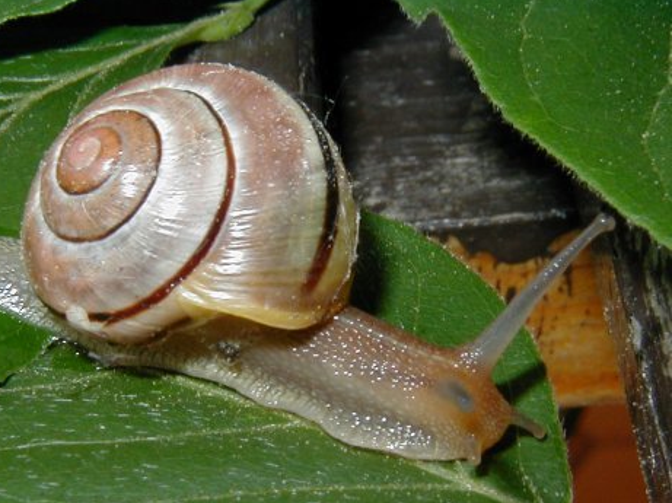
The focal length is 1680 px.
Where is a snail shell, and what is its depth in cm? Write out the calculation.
Position in the image: (191, 207)
Endpoints: (25, 222), (352, 196)
Apparent size = sqrt((352 - 25)^2 + (222 - 196)^2) = 328 px
Actual size: about 2.2 cm
Depth = focal length * actual size / apparent size = 1680 * 2.2 / 328 = 11.3 cm
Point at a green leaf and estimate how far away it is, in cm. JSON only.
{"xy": [236, 451], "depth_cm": 10.4}
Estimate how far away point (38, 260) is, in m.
0.113
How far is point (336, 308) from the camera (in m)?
0.116
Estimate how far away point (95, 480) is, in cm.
10.2
